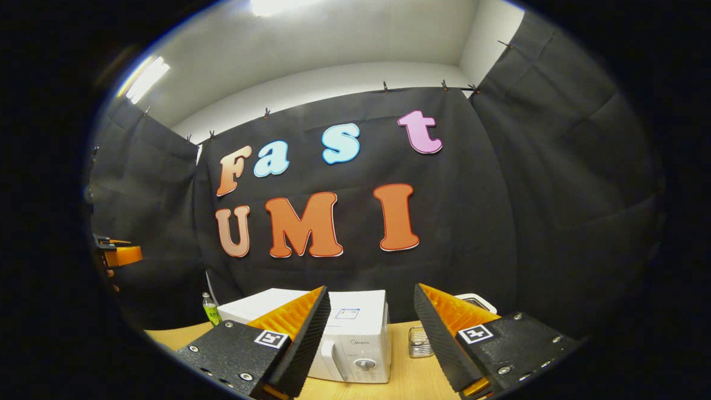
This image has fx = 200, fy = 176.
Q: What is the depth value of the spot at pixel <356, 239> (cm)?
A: 72.6 centimetres
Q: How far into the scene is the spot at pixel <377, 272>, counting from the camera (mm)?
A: 685 millimetres
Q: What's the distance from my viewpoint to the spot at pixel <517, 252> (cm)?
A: 57.3 centimetres
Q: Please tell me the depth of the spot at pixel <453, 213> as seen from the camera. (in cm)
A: 69.0 centimetres
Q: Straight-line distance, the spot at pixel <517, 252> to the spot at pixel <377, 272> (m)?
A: 0.624 metres
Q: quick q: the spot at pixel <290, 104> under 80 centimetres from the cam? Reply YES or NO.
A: NO
